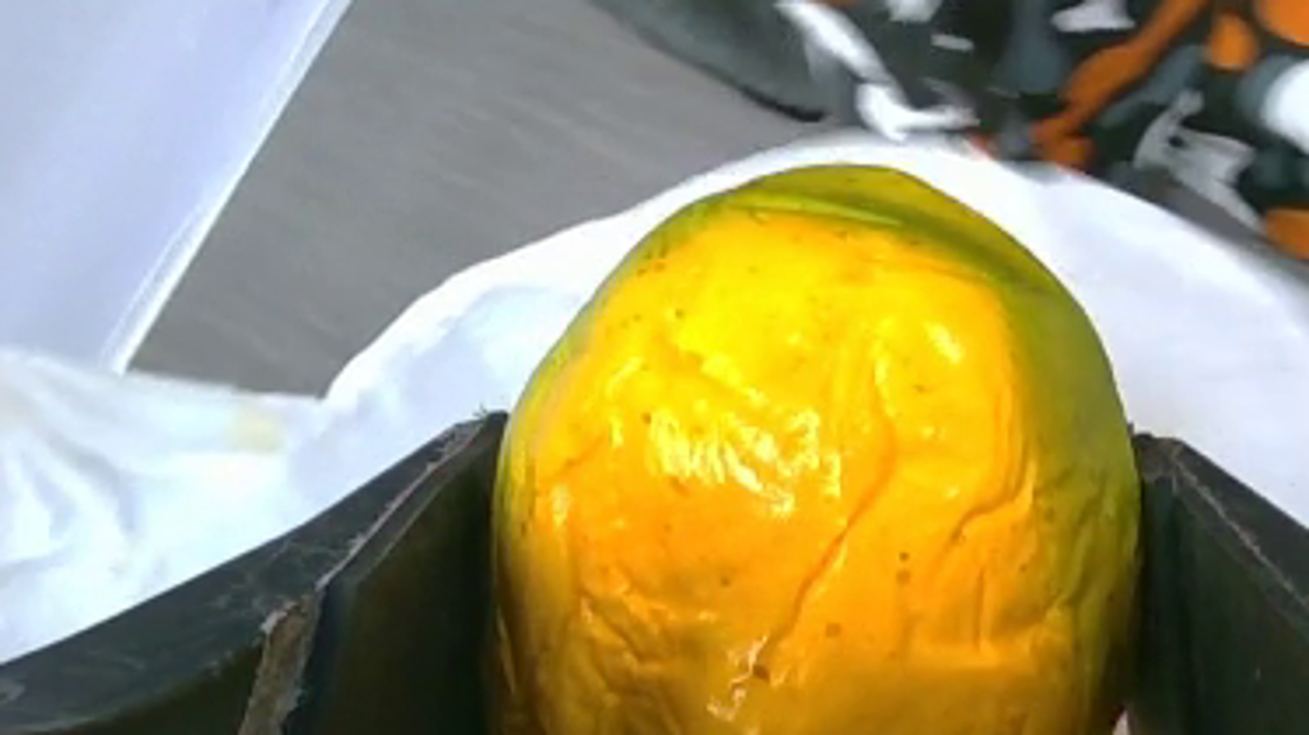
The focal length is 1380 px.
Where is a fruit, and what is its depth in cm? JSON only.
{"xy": [820, 491], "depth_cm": 10.0}
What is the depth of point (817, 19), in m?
0.229
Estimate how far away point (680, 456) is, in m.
0.102
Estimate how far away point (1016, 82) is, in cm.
33.9
